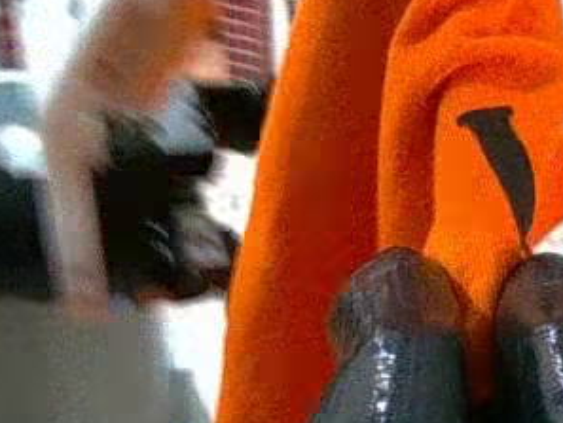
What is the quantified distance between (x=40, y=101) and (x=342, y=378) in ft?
0.463

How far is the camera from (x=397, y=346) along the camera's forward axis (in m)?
0.069

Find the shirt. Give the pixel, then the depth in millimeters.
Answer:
(450, 90), 110 millimeters

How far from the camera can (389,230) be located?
0.377 ft

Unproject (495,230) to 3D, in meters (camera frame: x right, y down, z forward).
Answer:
(0.026, 0.002, 0.090)

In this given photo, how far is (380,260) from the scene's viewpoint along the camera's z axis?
0.276ft

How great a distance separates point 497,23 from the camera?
0.112 m

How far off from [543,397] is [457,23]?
0.065m

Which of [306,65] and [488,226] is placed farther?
[306,65]

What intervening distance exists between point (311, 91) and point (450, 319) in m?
0.065

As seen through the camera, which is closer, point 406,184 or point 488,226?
point 488,226

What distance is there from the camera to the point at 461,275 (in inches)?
3.43

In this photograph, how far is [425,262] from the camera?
0.271 ft

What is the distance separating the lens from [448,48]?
110mm

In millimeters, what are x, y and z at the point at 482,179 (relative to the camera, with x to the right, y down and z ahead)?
(26, -4, 96)

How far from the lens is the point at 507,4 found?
0.112 metres
